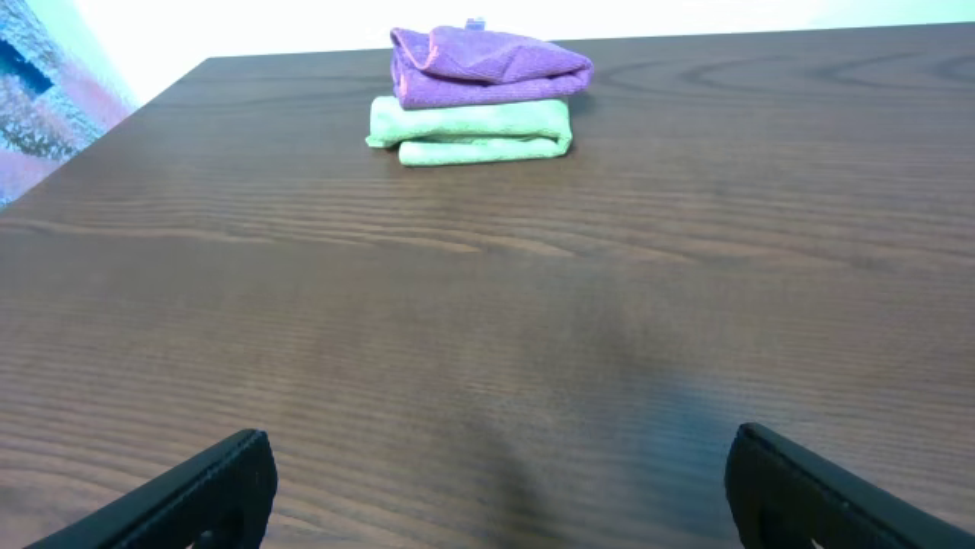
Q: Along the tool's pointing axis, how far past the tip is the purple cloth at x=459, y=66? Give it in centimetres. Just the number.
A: 32.6
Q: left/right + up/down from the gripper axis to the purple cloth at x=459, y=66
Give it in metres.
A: left by 0.024, then up by 0.050
